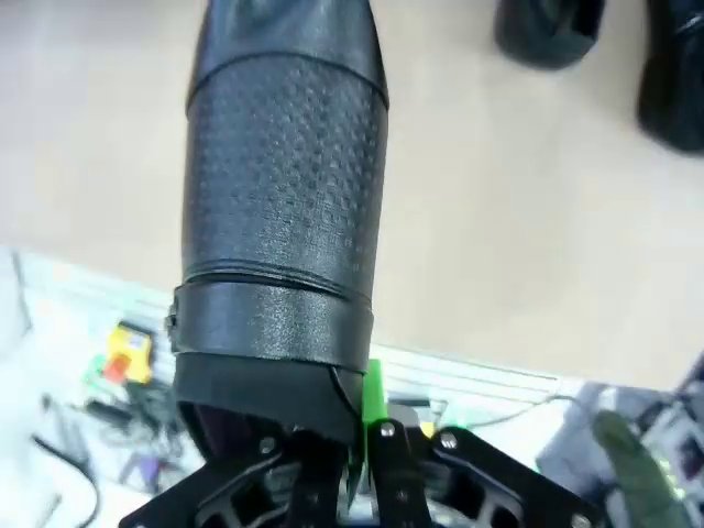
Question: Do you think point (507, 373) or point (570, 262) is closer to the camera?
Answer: point (570, 262)

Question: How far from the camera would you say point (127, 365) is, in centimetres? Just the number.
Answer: 56.5

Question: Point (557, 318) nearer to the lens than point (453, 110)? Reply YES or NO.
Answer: NO

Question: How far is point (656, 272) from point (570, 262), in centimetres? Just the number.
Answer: 12.3

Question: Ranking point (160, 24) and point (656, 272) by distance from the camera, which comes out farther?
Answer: point (656, 272)

